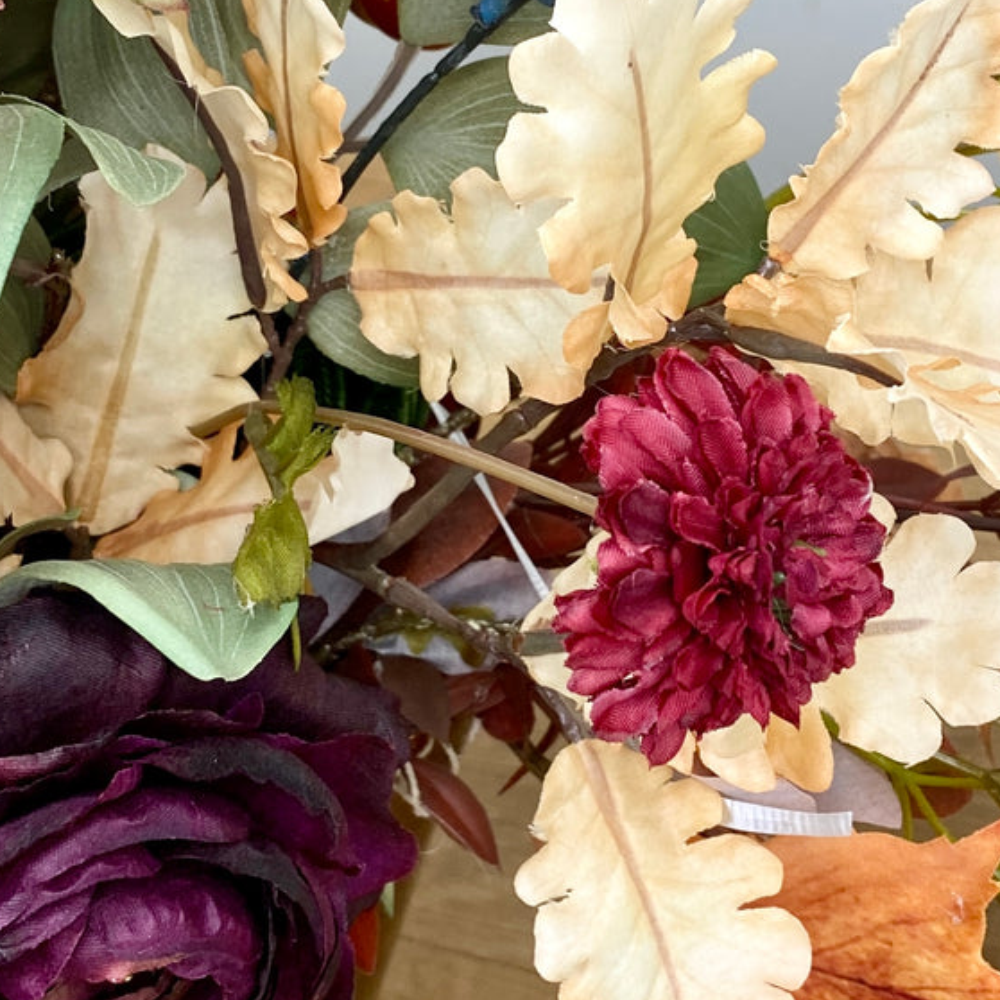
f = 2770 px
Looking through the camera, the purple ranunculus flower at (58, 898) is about 13.8 inches away.
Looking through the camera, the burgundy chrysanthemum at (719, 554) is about 13.1 inches away.
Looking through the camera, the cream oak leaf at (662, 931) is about 14.9 inches away.
